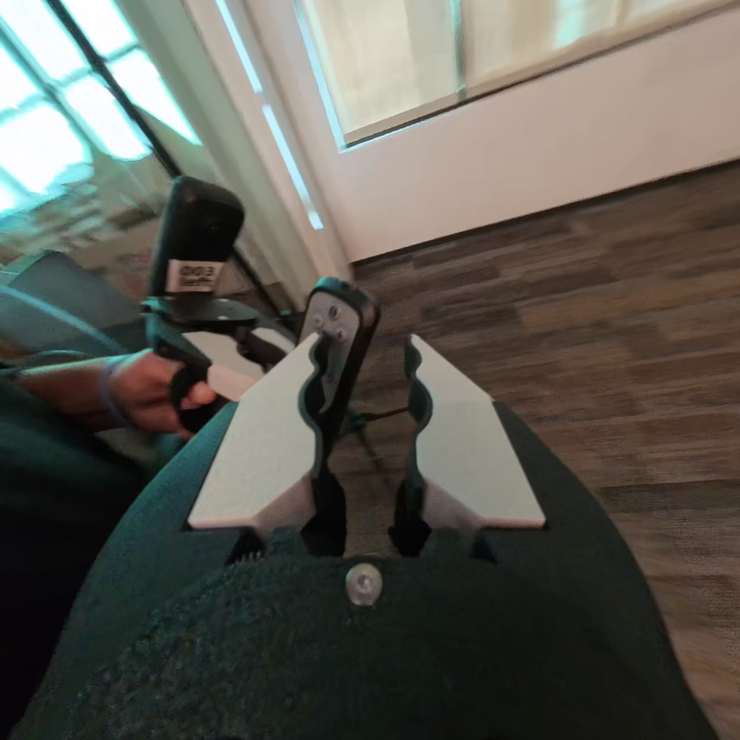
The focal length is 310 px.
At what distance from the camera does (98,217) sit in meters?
1.491

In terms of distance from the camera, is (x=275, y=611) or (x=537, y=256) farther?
(x=537, y=256)

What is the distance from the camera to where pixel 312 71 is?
5.214 ft

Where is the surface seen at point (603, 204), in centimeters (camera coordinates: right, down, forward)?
(152.0, -107.8, 202.2)

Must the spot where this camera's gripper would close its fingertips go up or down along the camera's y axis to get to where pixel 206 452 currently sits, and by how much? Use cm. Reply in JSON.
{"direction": "down", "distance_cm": 3.6}

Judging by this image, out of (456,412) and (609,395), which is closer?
(456,412)

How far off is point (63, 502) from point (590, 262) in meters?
2.210

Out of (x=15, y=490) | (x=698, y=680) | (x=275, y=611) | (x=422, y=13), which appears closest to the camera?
(x=275, y=611)

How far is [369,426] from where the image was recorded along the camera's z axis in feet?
4.927

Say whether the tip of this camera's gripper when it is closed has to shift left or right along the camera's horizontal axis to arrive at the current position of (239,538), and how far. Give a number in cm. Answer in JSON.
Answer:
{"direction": "left", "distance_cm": 2.4}

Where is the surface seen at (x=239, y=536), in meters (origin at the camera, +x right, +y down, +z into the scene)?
(-0.025, 0.032, 0.060)

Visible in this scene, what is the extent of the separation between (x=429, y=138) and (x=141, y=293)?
6.123 feet

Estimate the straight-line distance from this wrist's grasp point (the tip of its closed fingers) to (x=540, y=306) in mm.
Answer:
1771

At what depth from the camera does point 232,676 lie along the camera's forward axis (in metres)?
0.041

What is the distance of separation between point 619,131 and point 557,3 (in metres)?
0.716

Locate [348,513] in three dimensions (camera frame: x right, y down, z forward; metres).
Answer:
(-0.088, 0.592, 1.276)

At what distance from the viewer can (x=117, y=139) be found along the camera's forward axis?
1906mm

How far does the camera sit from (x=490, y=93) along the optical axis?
5.510ft

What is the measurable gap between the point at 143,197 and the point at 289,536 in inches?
71.40

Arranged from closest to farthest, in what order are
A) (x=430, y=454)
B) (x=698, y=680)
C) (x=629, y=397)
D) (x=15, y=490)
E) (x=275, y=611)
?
(x=275, y=611) < (x=430, y=454) < (x=15, y=490) < (x=698, y=680) < (x=629, y=397)

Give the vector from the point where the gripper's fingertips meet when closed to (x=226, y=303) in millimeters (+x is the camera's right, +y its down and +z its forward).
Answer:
(-117, -39, 103)

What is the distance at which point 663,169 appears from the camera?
6.190ft

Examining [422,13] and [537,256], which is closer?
[422,13]

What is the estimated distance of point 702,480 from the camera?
3.262 feet

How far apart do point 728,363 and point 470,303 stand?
1.068 metres

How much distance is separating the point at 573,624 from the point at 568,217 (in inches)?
101.98

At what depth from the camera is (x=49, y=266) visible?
3.672 feet
